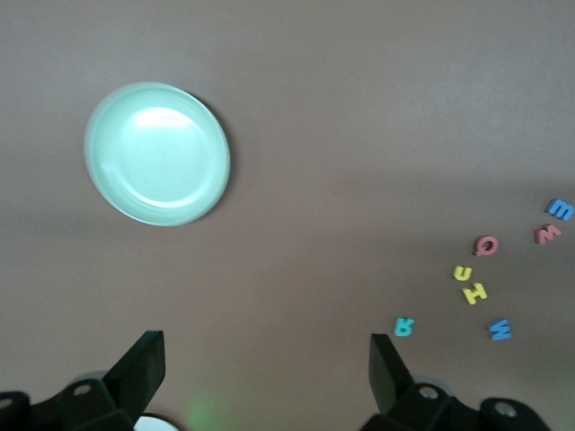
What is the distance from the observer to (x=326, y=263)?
56.7cm

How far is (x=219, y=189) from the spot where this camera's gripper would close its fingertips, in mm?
369

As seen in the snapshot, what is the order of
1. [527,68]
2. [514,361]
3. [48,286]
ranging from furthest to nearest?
[514,361] > [48,286] > [527,68]

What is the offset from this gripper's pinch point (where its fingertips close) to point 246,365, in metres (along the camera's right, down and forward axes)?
(-0.067, 0.196, 0.450)

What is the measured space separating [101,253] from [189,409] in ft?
1.076

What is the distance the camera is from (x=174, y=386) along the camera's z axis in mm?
622

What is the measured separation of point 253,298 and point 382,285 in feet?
0.706

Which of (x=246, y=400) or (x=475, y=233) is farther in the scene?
(x=246, y=400)

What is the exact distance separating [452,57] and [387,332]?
447 mm

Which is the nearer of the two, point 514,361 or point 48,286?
point 48,286

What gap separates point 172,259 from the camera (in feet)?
1.832

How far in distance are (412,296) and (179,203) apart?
1.349ft

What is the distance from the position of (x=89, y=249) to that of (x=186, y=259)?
154mm

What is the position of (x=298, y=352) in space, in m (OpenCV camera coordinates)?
(0.015, 0.234, 0.610)

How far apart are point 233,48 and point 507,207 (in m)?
0.483

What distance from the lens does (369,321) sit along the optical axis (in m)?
0.598

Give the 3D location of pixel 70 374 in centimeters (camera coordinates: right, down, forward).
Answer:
(-38.8, 27.5, 61.0)

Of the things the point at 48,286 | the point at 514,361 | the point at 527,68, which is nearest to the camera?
the point at 527,68

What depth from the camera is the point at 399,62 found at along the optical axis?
490mm

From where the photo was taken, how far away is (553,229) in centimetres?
55.8

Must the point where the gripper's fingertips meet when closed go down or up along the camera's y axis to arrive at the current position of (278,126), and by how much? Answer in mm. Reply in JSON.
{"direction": "up", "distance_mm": 198}

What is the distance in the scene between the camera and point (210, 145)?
1.661 feet

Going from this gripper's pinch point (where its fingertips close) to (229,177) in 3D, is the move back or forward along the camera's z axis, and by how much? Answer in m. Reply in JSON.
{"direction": "forward", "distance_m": 0.362}

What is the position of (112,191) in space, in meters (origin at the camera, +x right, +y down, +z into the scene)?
(-0.261, -0.041, 0.510)

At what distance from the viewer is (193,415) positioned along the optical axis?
0.639 metres

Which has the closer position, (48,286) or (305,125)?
(305,125)

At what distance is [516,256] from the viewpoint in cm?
57.4
